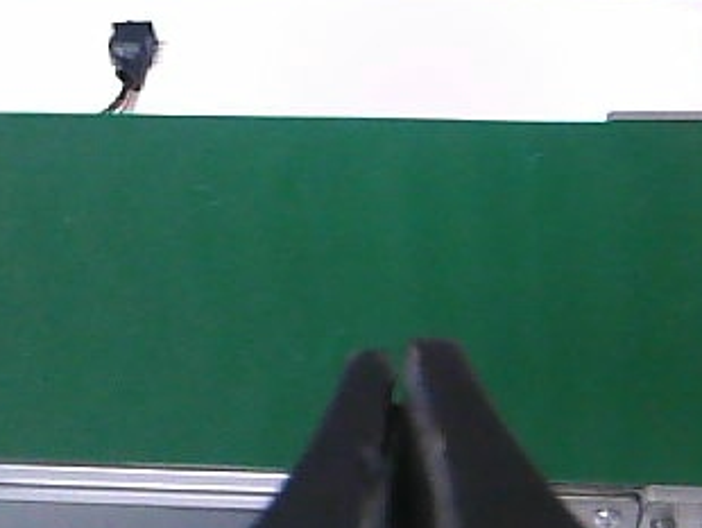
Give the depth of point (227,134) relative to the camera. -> approx. 42.2 cm
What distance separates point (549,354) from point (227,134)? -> approx. 15.1 cm
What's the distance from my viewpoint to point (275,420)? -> approx. 34.4 cm
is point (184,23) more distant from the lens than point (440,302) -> yes
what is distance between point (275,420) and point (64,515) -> approx. 7.3 cm
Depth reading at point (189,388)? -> approx. 35.3 cm
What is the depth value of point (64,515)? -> approx. 35.9 cm
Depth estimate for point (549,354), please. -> approx. 34.9 cm
